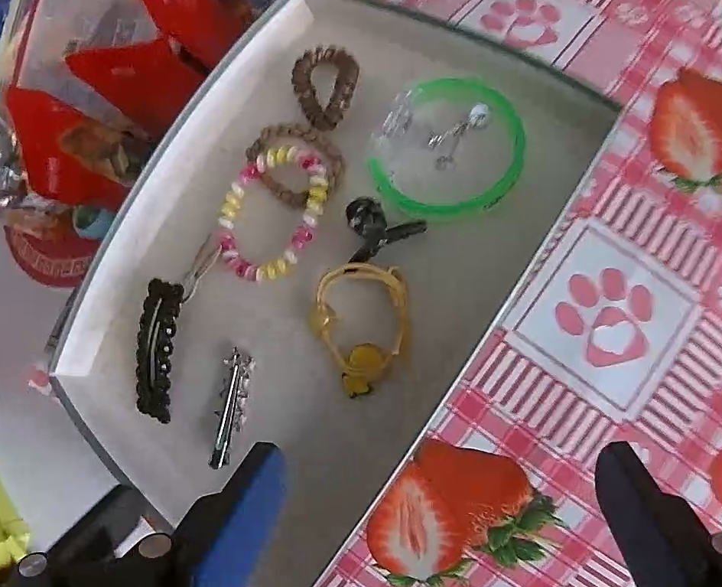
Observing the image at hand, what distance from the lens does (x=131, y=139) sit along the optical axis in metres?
0.51

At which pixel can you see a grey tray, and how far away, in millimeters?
(465,295), 211 millimeters

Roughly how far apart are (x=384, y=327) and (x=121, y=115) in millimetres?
513

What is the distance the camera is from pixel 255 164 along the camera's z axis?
9.72 inches

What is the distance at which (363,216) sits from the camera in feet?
0.70

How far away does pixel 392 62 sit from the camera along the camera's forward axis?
0.806 feet

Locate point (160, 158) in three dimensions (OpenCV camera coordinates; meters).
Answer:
(-0.121, -0.080, 0.255)

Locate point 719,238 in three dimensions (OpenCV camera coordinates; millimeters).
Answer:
(171, -31, 179)

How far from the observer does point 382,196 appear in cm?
23.2

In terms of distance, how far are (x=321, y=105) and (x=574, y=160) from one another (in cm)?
14.2

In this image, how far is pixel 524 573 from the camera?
0.18 metres

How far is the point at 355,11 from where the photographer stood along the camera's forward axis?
242 mm

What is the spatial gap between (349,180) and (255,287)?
74mm

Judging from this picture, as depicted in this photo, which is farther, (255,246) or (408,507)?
(255,246)

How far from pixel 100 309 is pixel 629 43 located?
357 millimetres

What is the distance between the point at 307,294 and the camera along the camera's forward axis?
23.6 cm

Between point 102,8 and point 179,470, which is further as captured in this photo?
point 102,8

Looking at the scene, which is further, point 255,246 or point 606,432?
point 255,246
